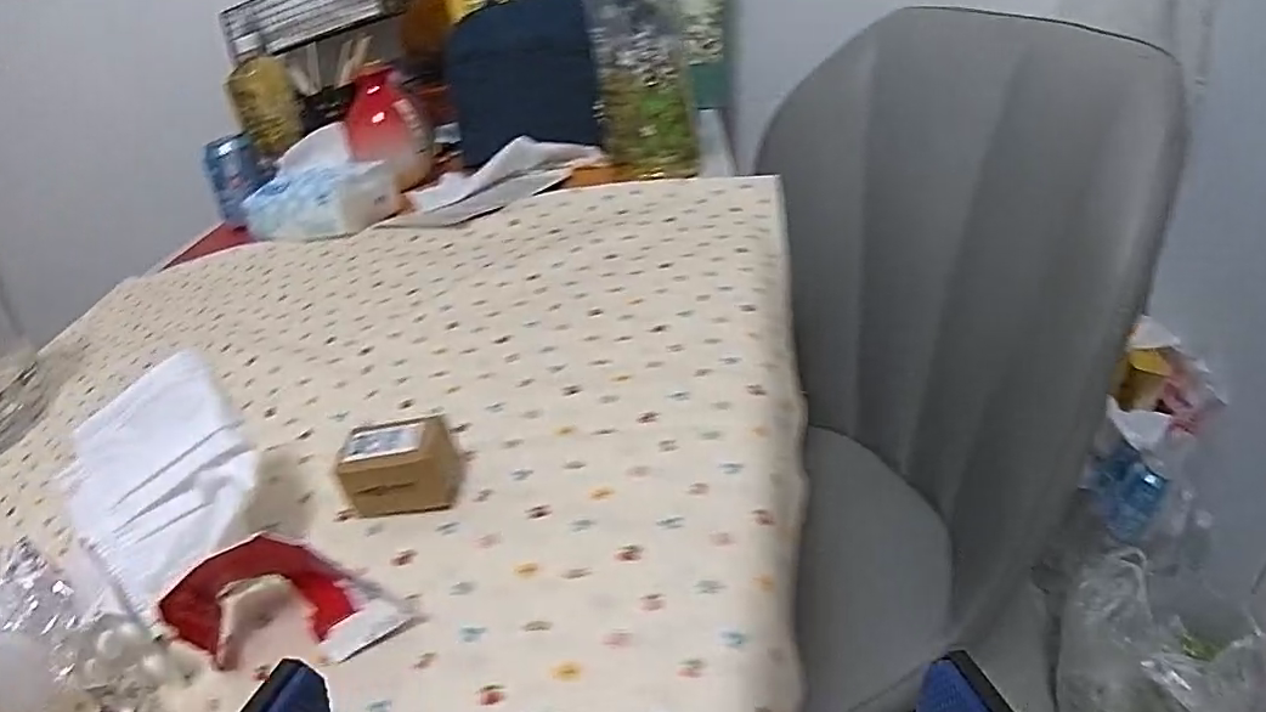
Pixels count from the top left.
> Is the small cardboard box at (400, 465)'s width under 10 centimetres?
Yes
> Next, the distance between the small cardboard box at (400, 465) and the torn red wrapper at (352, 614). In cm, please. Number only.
6.6
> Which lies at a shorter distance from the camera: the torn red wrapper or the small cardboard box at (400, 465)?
torn red wrapper
